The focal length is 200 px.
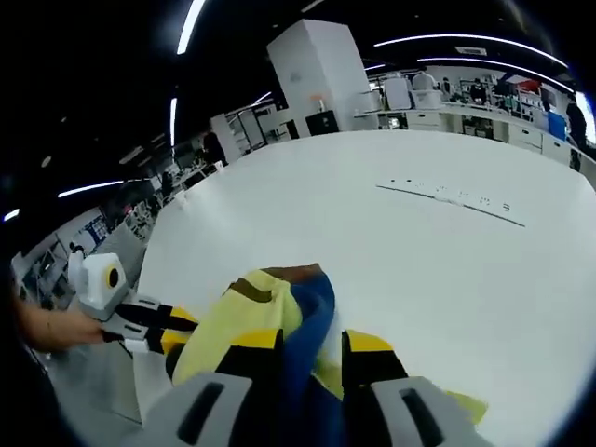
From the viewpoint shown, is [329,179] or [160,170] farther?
[160,170]

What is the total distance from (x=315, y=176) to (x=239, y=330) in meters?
0.450

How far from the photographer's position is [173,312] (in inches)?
7.47

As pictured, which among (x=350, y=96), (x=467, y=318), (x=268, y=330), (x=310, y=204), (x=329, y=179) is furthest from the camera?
(x=350, y=96)

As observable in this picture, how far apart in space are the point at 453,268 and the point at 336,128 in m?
2.567

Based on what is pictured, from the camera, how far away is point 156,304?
192mm

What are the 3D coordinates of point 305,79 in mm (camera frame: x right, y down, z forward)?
(-35, -2248, 2108)

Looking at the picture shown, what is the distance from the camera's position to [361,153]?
58.4 centimetres

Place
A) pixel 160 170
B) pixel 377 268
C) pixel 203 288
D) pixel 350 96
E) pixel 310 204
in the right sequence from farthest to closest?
pixel 160 170 > pixel 350 96 > pixel 310 204 > pixel 203 288 > pixel 377 268

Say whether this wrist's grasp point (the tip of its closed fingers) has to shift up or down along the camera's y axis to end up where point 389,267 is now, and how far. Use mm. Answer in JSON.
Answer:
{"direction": "up", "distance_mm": 23}

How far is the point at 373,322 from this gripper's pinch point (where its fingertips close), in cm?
6.4

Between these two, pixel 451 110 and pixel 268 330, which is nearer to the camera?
pixel 268 330

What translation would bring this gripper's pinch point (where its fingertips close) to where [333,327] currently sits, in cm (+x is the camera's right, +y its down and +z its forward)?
(1.3, 2.9, 4.5)

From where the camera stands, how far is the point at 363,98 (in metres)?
1.910

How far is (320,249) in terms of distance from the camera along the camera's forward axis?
27.2cm

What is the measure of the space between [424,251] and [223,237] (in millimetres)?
384

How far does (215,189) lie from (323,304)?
89.4 cm

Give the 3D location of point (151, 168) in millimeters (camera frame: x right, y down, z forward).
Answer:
(-4408, -1984, 3945)

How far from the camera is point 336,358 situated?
145mm

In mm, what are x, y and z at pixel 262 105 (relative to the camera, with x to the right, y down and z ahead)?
(-1434, -4129, 4966)

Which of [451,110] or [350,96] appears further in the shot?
[350,96]

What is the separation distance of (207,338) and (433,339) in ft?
0.639

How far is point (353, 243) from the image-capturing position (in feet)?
0.848

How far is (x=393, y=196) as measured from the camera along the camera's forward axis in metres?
0.323

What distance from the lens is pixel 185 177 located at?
4.063 metres

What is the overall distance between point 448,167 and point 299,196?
0.365 m

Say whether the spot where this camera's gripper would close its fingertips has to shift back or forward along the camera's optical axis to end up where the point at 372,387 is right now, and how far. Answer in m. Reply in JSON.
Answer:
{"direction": "back", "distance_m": 0.073}
